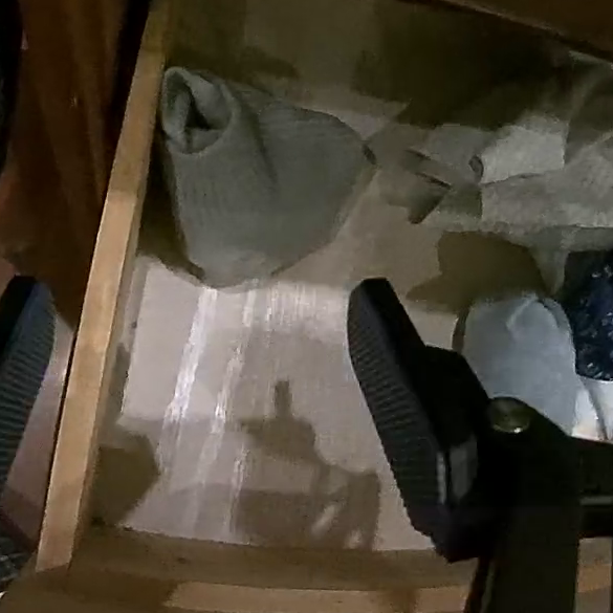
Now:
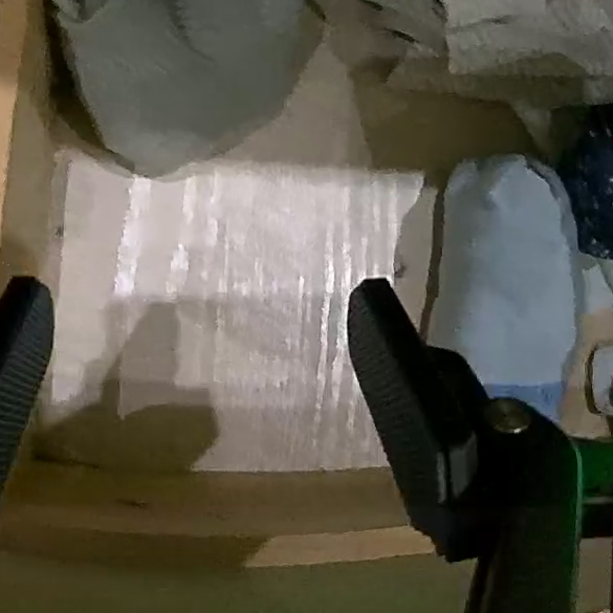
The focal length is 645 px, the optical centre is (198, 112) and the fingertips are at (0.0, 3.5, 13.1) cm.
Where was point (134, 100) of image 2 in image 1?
[220, 221]
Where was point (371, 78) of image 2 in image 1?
[410, 216]
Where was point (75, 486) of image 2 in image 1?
[131, 546]
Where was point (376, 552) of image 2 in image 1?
[398, 609]
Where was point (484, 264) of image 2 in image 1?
[496, 378]
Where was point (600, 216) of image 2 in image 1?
[597, 343]
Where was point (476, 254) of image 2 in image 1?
[490, 370]
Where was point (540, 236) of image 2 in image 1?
[545, 358]
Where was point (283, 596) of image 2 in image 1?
out of view
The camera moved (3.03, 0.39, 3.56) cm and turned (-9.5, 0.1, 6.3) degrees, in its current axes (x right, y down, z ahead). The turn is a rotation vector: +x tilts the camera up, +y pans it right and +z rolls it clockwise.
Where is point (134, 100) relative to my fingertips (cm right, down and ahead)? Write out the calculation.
Match in image 1: (220, 221)
Lens distortion: small
With the camera's turn undone = (220, 221) rotated by (9.5, -0.1, -6.3) degrees = (224, 110)
Shift in x = 224 - 134 = 90 px
Pixels from centre = 224 - 198 = 26 px
Depth = (focal length × move right - pixels from centre × move ahead) / shift = (645 × 3.03 - 26 × 3.56) / 90 = (1954.35 - 92.56) / 90 = 1861.79 / 90 = 20.7 cm
Right of the camera = (x - centre x) × depth / focal length = (134 - 198) × 20.7 / 645 = -2.1 cm
Down from the camera = (y - centre y) × depth / focal length = (100 - 112) × 20.7 / 645 = -0.4 cm
From the fingertips = (right, down, depth) - fingertips = (-2.1, -0.4, 20.7) - (0.0, 3.5, 13.1) = (-2.1, -3.9, 7.6) cm
Would the fingertips close on that exact spot? no
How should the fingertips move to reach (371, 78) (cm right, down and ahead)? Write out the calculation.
Match in image 1: (410, 216)
Lens distortion: too large to triangulate
Depth ≈ 25.6 cm
Right of the camera ≈ 7.1 cm
Down from the camera ≈ -1.4 cm
From the fingertips = (right, down, depth) - fingertips = (7.1, -1.4, 25.6) - (0.0, 3.5, 13.1) = (7.1, -4.9, 12.5) cm
Would the fingertips close on that exact spot? no
